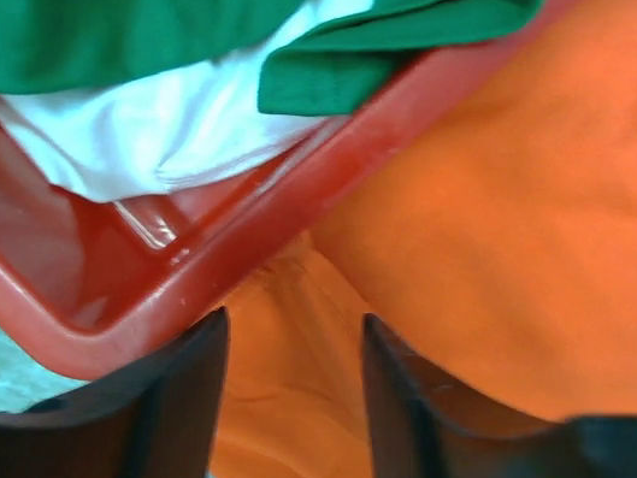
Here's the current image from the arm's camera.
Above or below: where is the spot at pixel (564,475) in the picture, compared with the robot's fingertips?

Below.

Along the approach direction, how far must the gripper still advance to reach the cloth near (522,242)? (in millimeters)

~56 millimeters.

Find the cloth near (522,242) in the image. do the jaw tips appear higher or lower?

Lower.

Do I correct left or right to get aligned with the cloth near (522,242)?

Right.

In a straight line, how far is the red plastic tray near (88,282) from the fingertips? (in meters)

~0.062 meters.

